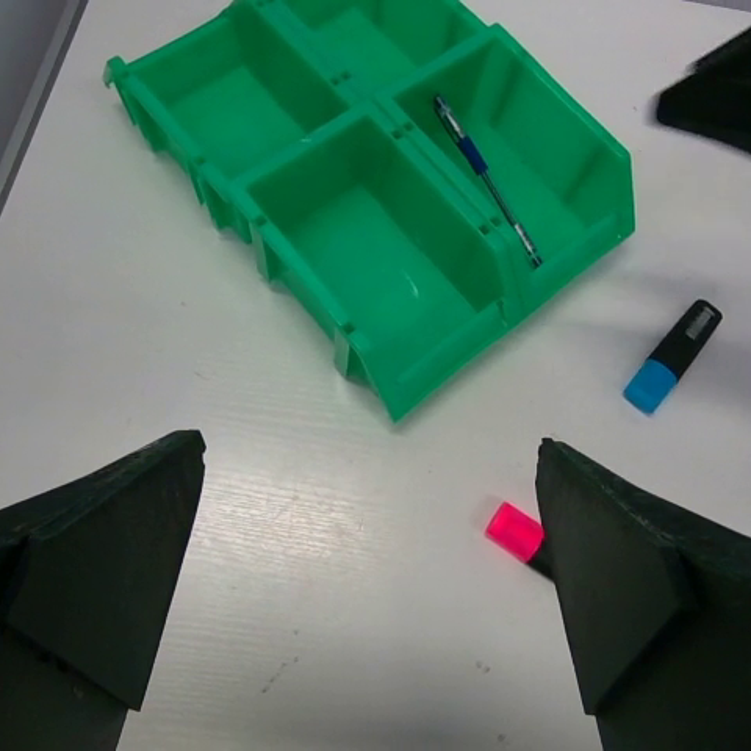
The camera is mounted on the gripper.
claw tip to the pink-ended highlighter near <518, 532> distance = 27.2 cm
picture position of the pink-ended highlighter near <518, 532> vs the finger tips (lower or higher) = lower
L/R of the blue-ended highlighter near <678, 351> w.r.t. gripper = right
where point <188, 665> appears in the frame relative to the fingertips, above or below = below
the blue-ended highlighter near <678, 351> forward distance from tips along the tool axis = 22.1 cm
